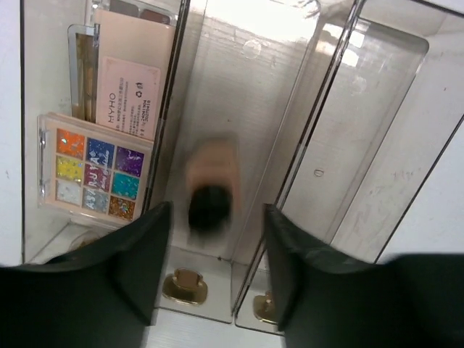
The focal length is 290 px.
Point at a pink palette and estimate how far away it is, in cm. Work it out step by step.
Location: (130, 72)
Opposite edges: (113, 128), (136, 18)
Size in the image = √((136 − 113)² + (128 − 18)²) = 112 px
Real size ≈ 6.6 cm
Distance from the camera = focal length × real size / size in the image = 290 × 6.6 / 112 = 17.1 cm
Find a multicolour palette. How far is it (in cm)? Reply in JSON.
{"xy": [94, 174], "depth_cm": 19.0}
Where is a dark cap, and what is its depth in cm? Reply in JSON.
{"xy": [212, 190], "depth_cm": 20.4}
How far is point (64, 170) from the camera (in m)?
0.189
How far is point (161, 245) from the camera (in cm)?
12.9
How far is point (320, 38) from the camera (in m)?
0.193
